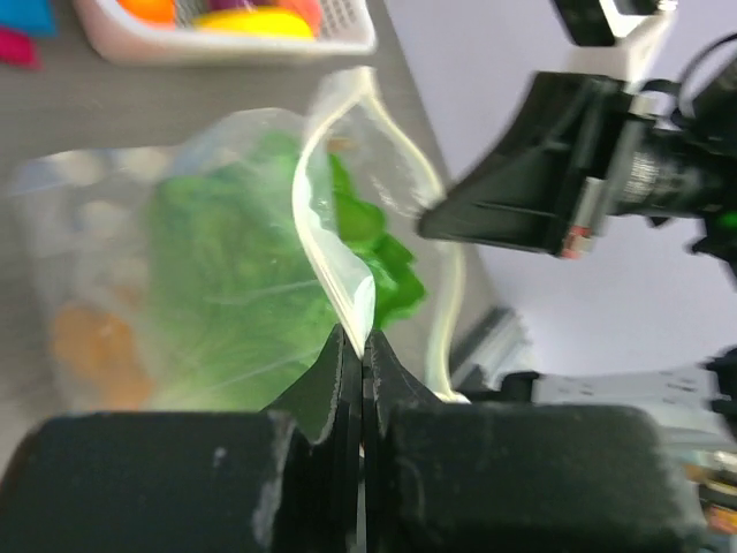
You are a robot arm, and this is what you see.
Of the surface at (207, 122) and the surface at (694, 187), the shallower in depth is the surface at (694, 187).
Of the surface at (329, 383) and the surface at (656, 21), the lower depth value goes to the surface at (329, 383).
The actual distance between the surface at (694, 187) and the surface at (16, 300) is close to forty-eight centimetres.
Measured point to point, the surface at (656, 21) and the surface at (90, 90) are forty-four centimetres apart.
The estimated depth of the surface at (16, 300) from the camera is thirty-three centimetres.
